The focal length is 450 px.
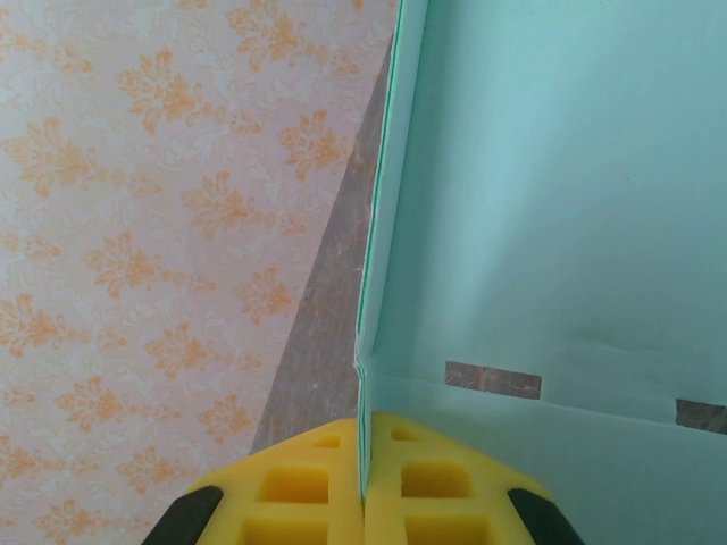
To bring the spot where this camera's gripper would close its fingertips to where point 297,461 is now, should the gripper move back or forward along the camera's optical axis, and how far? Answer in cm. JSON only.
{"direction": "back", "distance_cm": 2.2}

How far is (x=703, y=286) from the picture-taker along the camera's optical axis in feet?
0.332

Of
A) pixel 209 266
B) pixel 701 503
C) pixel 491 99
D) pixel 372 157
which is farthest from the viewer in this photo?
pixel 209 266

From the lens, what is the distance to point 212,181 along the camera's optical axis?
370 mm

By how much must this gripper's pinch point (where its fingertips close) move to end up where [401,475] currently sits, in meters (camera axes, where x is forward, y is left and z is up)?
(-0.025, -0.006, 0.003)

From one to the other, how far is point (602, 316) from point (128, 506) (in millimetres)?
518

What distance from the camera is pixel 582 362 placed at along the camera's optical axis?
4.27 inches

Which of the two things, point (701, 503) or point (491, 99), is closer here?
point (701, 503)

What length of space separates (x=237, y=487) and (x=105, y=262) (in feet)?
1.190

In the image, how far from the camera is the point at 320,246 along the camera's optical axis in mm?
409

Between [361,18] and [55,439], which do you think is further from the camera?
[55,439]

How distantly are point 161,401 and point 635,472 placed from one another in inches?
16.58

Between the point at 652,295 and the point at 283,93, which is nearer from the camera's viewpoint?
the point at 652,295

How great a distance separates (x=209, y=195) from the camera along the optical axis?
37.3 centimetres

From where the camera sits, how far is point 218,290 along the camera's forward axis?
405 millimetres

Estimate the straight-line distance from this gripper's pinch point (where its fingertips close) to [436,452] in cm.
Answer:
2.4

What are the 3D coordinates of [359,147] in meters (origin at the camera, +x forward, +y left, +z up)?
(0.375, -0.001, 0.106)

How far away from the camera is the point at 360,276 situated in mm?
315

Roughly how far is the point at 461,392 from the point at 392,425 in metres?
0.032

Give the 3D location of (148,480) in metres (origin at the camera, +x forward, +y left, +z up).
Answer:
(0.457, 0.216, -0.214)

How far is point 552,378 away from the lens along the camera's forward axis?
11.0 cm

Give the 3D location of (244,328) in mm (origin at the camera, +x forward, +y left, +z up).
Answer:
(426, 108, -53)

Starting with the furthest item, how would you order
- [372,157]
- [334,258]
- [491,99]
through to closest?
[334,258] → [372,157] → [491,99]

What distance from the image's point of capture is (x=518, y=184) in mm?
119

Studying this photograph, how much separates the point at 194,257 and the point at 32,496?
11.32 inches

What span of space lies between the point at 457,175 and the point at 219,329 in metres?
0.344

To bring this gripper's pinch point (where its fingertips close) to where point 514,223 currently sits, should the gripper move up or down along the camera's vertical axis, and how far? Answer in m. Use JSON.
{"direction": "up", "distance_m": 0.048}
